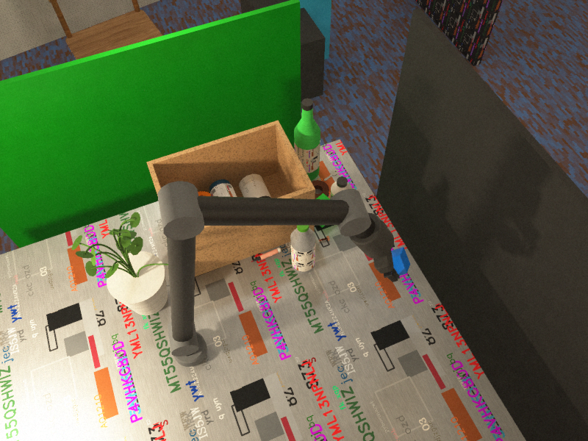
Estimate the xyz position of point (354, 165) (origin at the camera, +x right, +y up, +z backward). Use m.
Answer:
(0.192, 0.176, -1.675)

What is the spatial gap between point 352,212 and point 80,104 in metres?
1.067

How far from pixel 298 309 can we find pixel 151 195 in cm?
98.8

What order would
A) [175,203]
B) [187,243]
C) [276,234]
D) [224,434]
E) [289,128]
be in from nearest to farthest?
[175,203], [187,243], [224,434], [276,234], [289,128]

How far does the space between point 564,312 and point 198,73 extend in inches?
50.58

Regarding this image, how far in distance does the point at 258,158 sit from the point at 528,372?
0.993 metres

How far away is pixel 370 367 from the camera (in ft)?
4.363

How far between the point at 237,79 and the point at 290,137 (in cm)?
43.1

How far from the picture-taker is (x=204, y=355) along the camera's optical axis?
1342 millimetres

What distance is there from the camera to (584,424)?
1336 millimetres

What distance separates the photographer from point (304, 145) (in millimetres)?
1504

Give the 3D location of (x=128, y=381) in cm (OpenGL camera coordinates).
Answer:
(-41.5, -40.4, -132.1)

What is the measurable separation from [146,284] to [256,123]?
927 millimetres

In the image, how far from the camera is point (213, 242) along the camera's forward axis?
1369 mm

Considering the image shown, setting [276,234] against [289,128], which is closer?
[276,234]

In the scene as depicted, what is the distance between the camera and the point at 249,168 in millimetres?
1589

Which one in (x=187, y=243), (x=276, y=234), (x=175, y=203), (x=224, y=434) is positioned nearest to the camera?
(x=175, y=203)

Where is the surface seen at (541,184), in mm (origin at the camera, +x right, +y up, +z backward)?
(551, 81, -1175)

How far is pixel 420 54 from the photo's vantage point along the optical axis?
1468 millimetres

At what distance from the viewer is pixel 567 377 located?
52.65 inches

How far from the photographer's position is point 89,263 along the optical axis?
125.0 centimetres

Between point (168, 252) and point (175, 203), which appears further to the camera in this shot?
point (168, 252)
